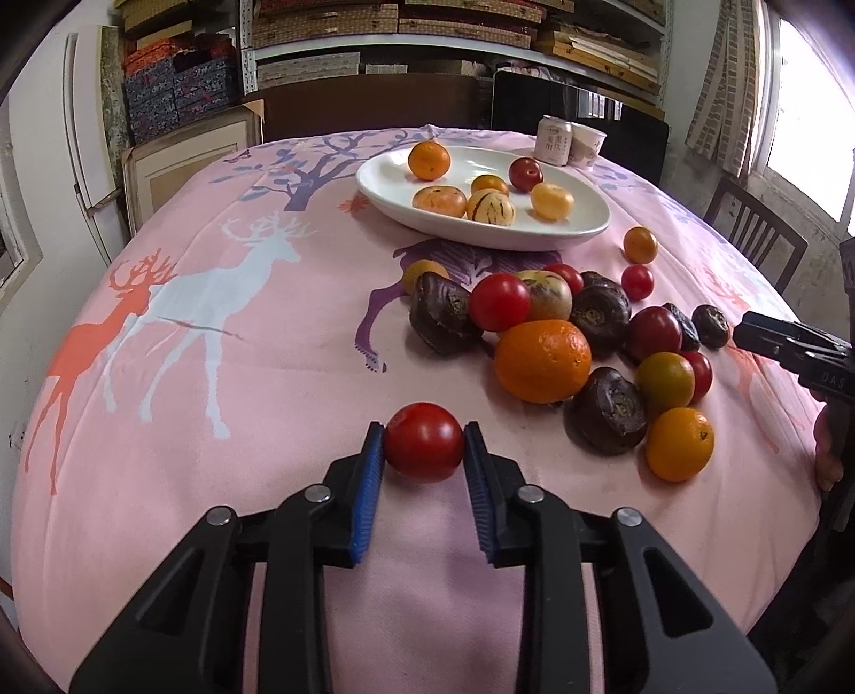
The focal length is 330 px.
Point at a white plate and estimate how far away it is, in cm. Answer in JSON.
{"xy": [384, 179], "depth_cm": 31.0}
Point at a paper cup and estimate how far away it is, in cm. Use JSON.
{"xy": [586, 143], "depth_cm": 45.3}
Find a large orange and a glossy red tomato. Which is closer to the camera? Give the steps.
Large orange: at (541, 362), depth ≈ 13.0 cm
Glossy red tomato: at (422, 439), depth ≈ 10.3 cm
Compare the depths: 10.3 < 13.0
Answer: glossy red tomato
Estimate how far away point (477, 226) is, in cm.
20.7
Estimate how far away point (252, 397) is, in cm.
14.5
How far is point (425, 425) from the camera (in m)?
0.105
